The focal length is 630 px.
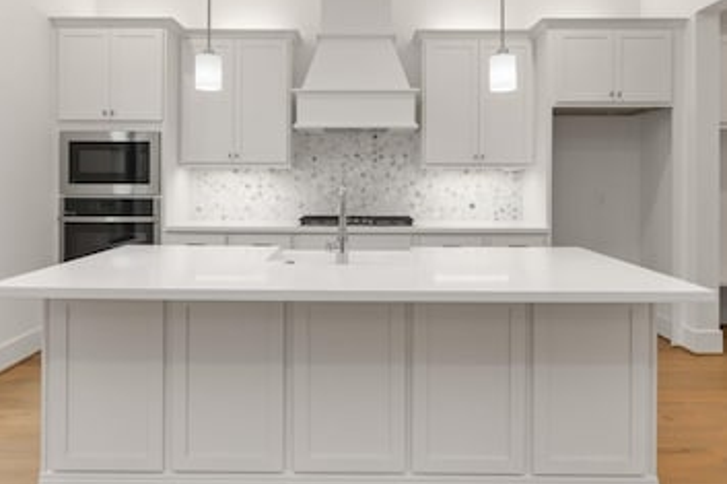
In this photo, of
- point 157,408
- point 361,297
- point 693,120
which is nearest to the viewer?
point 361,297

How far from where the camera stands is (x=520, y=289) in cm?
210

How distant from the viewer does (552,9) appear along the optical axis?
16.9ft

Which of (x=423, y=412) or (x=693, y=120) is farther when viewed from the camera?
(x=693, y=120)

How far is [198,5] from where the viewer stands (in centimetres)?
512

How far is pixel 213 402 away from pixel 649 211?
3.97 m

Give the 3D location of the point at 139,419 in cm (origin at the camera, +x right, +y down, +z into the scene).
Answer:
(-85, 66, 246)

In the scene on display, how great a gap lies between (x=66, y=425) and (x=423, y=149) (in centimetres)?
326

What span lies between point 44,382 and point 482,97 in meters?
3.63

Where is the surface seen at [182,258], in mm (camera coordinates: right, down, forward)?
(-807, 66, 2832)

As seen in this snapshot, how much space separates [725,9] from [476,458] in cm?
376

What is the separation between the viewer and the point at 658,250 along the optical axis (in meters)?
4.93

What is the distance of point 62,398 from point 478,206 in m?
3.66

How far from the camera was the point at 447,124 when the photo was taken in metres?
4.90

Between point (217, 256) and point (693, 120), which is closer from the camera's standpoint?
point (217, 256)

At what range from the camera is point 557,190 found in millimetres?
5275

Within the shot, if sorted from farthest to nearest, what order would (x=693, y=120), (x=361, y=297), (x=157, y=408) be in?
1. (x=693, y=120)
2. (x=157, y=408)
3. (x=361, y=297)

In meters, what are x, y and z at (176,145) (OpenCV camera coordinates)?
(-1.45, -0.76, 4.84)

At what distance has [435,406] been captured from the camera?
2.46 m

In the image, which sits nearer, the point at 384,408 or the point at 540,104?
the point at 384,408

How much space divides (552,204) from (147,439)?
12.6 ft

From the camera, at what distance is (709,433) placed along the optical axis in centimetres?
319

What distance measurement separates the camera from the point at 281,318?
2430mm
